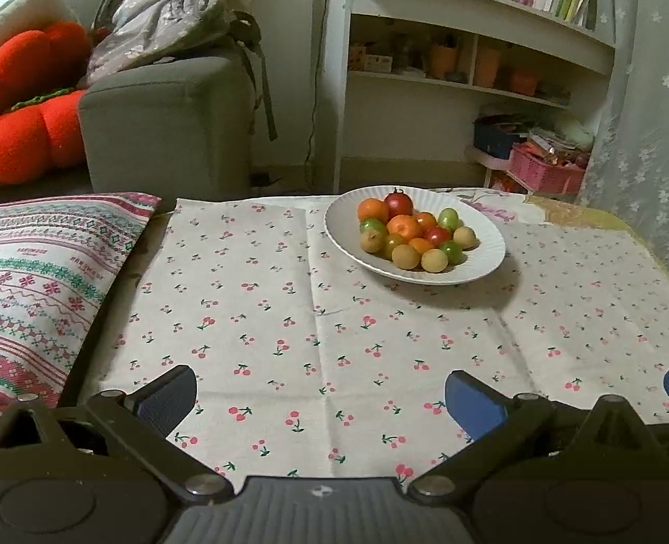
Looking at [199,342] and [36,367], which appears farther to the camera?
[199,342]

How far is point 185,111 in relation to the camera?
43.7cm

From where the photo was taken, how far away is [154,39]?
1.814ft

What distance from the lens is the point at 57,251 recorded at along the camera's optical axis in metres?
0.32

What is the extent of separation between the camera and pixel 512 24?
2.731 feet

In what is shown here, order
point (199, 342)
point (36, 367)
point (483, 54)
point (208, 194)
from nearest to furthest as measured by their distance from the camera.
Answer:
point (36, 367) → point (199, 342) → point (208, 194) → point (483, 54)

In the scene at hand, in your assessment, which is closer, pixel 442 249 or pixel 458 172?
pixel 442 249

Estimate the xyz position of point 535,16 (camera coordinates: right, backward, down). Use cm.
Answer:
(55.9, -79.1, -70.4)

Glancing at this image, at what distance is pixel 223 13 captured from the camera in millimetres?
619

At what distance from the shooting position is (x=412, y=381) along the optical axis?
0.31m

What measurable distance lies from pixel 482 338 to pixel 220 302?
25.9 centimetres

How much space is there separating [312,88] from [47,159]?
0.94 m

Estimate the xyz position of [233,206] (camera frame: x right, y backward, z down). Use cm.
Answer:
(-13.6, -50.9, -8.9)

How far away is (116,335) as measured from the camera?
12.67 inches

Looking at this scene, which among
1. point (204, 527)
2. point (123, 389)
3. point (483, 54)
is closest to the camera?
point (204, 527)

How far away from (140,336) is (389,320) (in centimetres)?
23.8

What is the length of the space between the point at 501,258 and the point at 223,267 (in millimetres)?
305

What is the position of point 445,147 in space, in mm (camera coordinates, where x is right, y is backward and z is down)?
(450, -1475, -505)

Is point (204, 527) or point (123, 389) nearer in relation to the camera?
point (204, 527)

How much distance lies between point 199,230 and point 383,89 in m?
1.08

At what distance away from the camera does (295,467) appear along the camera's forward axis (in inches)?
9.50

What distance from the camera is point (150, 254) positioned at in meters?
0.43

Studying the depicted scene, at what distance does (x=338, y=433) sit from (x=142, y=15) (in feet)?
2.72
